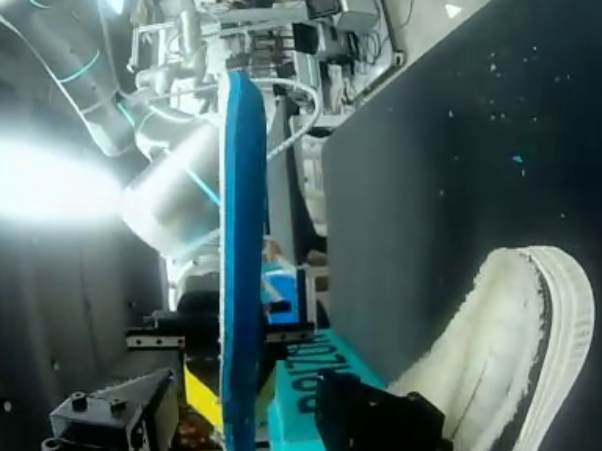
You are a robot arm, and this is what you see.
- closer: pixel (38, 152) or pixel (113, 19): Pixel (38, 152).
- shallower of pixel (46, 191) and the insole seen at (239, 328): The insole seen at (239, 328).
- distance from pixel (392, 47) to the insole seen at (239, 328): 6.2 ft.
- point-to-point distance pixel (85, 252)–pixel (113, 19): 11.7 ft.
- pixel (392, 47) z distance from camera: 5.2 ft.
- depth at pixel (13, 91): 6.5 ft.
- depth at pixel (446, 326): 0.9 ft.
- 3D dist pixel (46, 191) to pixel (446, 326): 10.8 ft.
